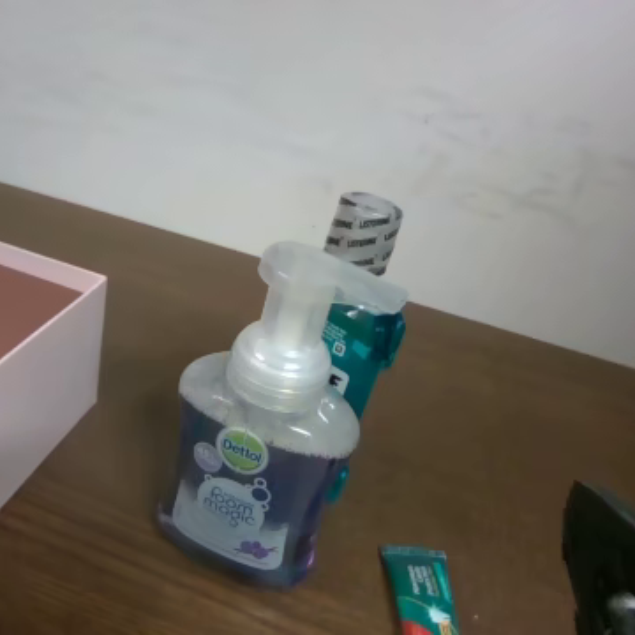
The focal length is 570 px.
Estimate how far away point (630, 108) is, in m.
0.51
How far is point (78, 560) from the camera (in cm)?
27.3
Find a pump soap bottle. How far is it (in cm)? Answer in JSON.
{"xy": [268, 422], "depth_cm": 23.7}
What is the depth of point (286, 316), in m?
0.23
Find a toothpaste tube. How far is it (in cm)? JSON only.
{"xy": [413, 565], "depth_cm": 29.9}
